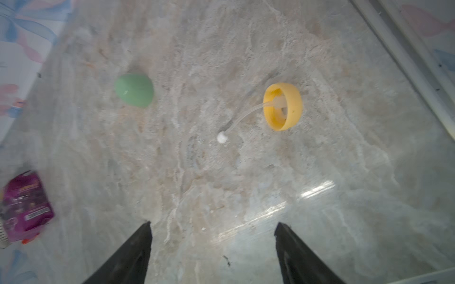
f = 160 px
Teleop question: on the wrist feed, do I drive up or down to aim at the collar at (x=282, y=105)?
up

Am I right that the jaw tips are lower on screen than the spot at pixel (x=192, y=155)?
yes

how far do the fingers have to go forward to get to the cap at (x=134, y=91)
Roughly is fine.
0.23 meters

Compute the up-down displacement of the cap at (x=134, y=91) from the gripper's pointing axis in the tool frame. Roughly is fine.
up: 0.04 meters

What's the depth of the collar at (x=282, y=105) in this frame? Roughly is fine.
0.24 meters

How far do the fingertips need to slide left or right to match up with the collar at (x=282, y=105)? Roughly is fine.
right: 0.09 meters

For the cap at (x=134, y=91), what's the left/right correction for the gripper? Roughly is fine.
left: 0.15 meters

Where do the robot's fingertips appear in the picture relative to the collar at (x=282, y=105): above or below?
below

